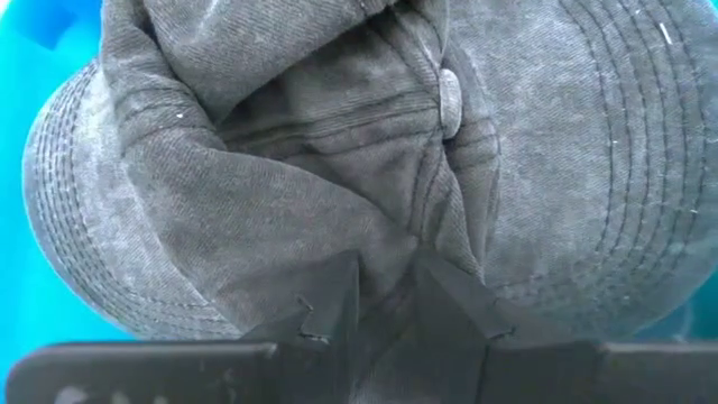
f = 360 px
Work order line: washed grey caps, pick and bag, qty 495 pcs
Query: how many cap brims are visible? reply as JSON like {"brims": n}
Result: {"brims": 2}
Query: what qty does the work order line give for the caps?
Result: 495 pcs
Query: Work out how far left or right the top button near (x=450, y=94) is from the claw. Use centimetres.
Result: right: 1.6
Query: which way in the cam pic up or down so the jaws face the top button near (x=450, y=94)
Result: up
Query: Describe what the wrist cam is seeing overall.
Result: Faded grey denim-like caps with stitched brims fill most of the view, with bunched fabric in the middle. They sit against a bright blue background. The dark gripper jaws are at the bottom edge, up against the fabric.
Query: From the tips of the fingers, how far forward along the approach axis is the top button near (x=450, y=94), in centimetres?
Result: 1.3
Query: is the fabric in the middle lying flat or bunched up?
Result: It's bunched up and creased.
